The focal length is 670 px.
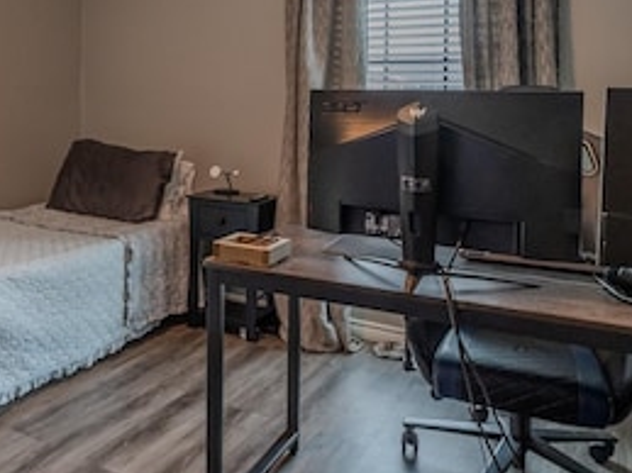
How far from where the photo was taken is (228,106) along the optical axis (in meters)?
3.96

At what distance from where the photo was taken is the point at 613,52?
3.34 metres

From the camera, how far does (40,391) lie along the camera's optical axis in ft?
9.23

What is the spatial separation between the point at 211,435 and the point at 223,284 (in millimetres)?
429

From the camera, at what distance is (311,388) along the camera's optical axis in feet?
10.3

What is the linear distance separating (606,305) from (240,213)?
7.07 ft

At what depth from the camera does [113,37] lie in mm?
4158

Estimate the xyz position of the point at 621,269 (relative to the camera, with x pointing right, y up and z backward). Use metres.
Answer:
(0.67, -0.06, -1.81)

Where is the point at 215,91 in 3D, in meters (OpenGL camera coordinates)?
(-0.62, 0.88, -3.97)

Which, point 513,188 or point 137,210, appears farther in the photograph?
point 137,210

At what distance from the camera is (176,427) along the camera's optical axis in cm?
264

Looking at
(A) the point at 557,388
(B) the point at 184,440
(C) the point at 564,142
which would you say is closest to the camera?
(C) the point at 564,142

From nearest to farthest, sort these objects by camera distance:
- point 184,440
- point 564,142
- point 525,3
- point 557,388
point 564,142
point 557,388
point 184,440
point 525,3

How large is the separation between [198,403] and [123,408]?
12.4 inches

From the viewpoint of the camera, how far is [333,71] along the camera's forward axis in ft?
12.0

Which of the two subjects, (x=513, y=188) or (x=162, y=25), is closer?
(x=513, y=188)

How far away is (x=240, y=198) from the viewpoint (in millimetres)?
3671

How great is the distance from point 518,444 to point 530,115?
1223mm

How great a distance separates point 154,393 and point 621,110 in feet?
6.92

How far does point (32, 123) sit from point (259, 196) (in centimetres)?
152

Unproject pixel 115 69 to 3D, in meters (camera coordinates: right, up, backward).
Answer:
(-1.32, 1.10, -4.19)

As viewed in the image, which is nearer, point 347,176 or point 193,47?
point 347,176

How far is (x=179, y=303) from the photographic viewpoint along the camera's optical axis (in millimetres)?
3739
